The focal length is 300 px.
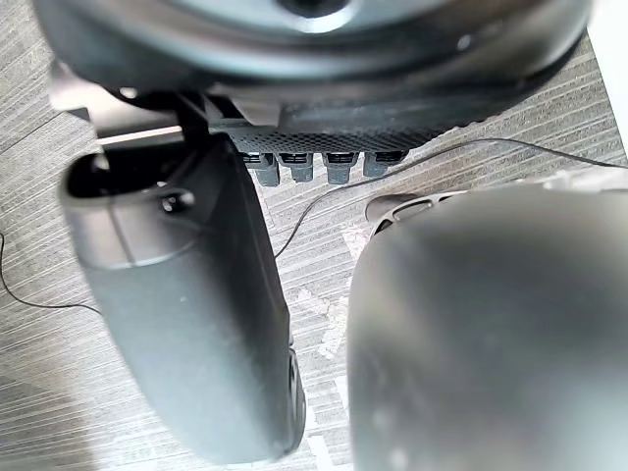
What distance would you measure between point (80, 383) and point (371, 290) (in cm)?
107.3

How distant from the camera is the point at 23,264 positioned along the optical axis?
2.616ft

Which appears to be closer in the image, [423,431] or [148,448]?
[423,431]

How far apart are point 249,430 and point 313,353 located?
25.38 inches

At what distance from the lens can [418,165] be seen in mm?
606

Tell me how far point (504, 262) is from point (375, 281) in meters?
0.050

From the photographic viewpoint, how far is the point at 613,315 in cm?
7.5

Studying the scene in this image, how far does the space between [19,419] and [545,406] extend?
4.705 feet

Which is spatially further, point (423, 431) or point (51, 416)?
point (51, 416)

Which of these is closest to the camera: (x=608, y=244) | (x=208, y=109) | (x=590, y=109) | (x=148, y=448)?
(x=208, y=109)

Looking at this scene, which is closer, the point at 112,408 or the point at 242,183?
the point at 242,183

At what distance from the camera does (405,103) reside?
0.054m

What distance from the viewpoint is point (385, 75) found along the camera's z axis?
0.160 feet

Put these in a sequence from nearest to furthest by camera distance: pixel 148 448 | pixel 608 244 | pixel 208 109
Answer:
1. pixel 208 109
2. pixel 608 244
3. pixel 148 448

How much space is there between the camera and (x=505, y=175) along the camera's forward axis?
0.584m

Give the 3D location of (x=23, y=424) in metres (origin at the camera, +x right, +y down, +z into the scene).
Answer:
(-0.955, 0.594, 0.919)

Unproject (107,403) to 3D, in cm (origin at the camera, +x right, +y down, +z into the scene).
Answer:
(-59.8, 46.2, 83.1)

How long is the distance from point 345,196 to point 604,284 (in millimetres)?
562

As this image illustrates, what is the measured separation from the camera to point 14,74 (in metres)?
0.689

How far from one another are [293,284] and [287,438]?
0.598 metres

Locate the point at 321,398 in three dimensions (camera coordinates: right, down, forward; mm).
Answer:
(4, 372, 693)

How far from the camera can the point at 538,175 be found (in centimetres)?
57.6

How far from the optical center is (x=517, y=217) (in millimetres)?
131
